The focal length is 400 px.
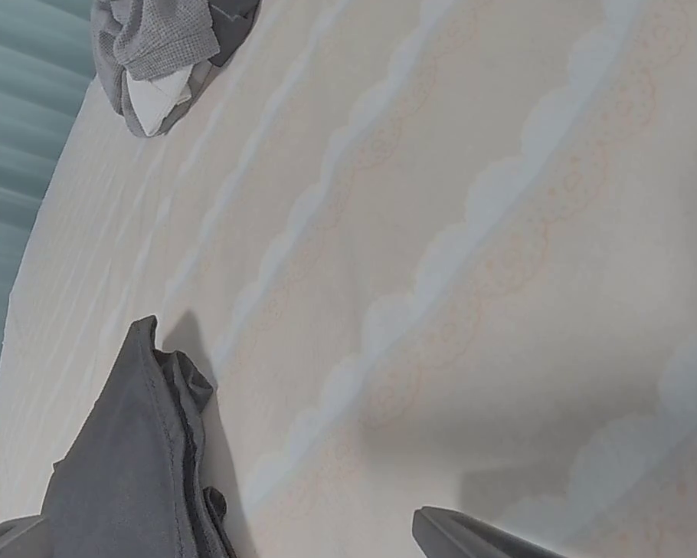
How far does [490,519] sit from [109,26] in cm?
47.6

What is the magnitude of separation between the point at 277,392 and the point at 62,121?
1.649m

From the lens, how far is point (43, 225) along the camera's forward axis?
0.938 meters

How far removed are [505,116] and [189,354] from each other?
0.195m

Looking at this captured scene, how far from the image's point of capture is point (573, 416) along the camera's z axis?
9.8 cm

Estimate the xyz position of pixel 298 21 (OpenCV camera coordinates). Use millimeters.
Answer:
(-23, -167, 237)

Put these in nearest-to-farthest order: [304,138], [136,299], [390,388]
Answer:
[390,388] → [304,138] → [136,299]

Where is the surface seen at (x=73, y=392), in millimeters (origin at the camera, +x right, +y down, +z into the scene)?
(-295, 122, 351)

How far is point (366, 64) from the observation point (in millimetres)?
185

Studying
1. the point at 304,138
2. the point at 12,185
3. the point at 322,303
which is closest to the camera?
the point at 322,303

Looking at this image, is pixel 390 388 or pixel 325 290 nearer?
pixel 390 388

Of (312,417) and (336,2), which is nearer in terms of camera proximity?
(312,417)

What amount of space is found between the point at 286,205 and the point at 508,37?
0.395 ft

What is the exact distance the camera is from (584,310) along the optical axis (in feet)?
0.342

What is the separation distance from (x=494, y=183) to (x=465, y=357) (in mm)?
56

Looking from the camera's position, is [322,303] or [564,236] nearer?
[564,236]

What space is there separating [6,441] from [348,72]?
3.307 feet

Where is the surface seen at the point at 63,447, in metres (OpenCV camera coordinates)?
(-0.309, 0.189, 0.340)

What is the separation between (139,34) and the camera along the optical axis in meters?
0.256

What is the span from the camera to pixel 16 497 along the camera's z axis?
46.7 centimetres

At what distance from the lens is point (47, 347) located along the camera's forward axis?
1.612 feet

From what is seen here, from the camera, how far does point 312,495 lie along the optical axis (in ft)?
0.455

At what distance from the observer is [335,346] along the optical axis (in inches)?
6.05
